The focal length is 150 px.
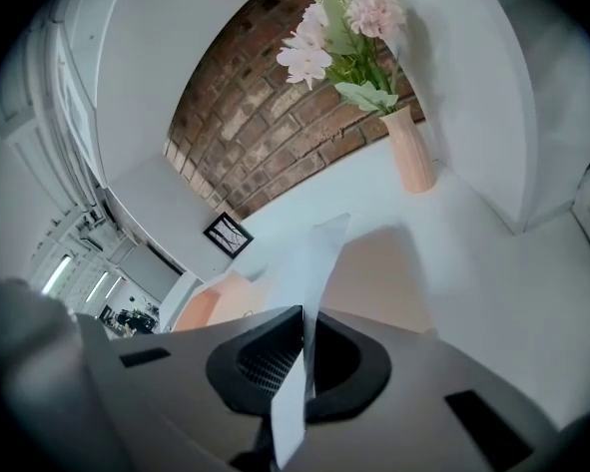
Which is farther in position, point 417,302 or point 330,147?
point 330,147

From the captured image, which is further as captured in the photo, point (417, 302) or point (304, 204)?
point (304, 204)

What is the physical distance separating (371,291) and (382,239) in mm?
78

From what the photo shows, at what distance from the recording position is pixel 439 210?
0.494 ft

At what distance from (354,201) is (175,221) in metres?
0.566

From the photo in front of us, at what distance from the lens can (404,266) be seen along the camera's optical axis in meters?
0.141

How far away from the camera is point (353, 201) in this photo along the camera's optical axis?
0.308 meters

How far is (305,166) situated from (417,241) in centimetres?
35.2

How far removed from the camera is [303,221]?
40.0 cm

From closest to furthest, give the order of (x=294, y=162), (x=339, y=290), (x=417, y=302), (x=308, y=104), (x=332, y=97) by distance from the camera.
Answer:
(x=417, y=302) < (x=339, y=290) < (x=332, y=97) < (x=308, y=104) < (x=294, y=162)

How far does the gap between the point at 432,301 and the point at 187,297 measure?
118.0 cm

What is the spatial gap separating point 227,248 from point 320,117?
1.745ft

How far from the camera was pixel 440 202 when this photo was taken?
15.5cm

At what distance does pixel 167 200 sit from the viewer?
0.441 m

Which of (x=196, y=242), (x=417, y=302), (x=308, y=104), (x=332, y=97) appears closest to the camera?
(x=417, y=302)

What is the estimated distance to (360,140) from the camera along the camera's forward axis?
1.015 feet

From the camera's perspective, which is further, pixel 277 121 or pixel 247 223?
pixel 247 223

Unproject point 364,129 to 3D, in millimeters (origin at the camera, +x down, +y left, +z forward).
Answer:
(-253, -162, 289)

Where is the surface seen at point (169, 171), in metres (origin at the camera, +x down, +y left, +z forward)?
(-0.244, 0.483, 0.460)

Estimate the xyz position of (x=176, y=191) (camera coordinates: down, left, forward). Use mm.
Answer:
(-164, 442, 471)

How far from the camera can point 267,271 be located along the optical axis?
33.3cm

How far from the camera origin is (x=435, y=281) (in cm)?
10.8

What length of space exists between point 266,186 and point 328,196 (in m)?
0.242
